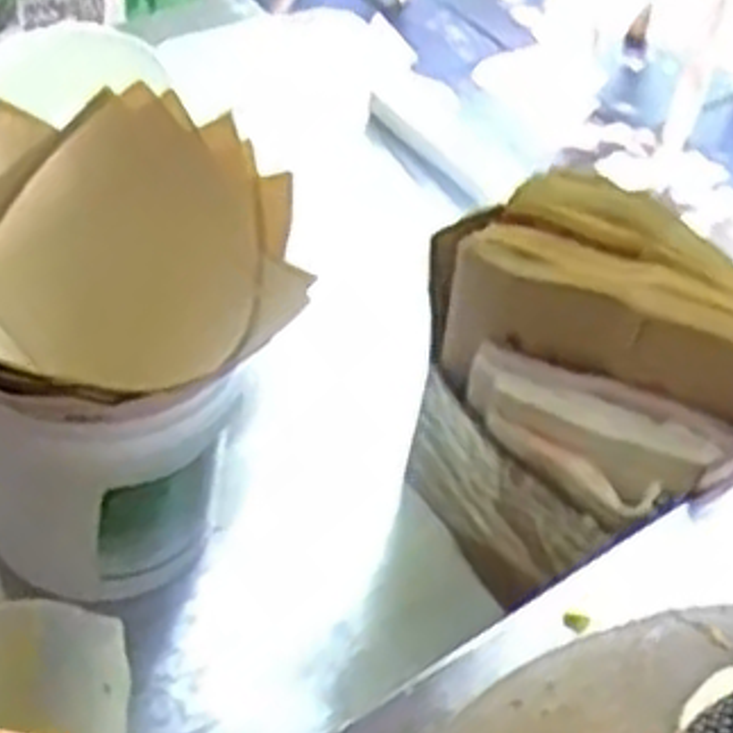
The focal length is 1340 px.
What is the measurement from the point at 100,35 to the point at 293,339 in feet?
0.931

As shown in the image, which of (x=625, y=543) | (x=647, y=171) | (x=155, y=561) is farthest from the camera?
(x=647, y=171)

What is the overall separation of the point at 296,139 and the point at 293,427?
243 mm

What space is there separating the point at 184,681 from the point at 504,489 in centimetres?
20.9

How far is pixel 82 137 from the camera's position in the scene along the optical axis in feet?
2.369

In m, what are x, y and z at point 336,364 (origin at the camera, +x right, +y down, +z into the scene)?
(-0.024, -0.002, 1.103)

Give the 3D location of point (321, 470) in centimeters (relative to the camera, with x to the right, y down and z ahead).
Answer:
(-3.6, 8.2, 105.9)

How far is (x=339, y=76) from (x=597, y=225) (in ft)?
1.450

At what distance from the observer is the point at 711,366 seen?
0.694 metres

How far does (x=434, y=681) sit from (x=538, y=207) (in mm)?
287

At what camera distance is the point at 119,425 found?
664 mm

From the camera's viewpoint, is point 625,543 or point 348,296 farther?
point 348,296

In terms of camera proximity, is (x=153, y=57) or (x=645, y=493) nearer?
(x=645, y=493)

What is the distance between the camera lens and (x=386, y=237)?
1.155 meters

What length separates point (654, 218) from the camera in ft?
2.376

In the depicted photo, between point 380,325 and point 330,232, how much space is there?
91mm

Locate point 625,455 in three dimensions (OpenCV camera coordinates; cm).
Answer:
(13.8, 4.7, 72.6)

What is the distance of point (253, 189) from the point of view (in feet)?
2.372

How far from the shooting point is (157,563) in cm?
77.6

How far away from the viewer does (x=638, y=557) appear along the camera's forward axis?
0.625 metres

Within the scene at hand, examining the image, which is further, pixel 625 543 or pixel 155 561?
pixel 155 561

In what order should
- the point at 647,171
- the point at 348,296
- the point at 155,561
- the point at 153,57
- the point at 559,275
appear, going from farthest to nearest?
the point at 647,171 → the point at 348,296 → the point at 153,57 → the point at 155,561 → the point at 559,275

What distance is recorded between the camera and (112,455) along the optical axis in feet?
2.223
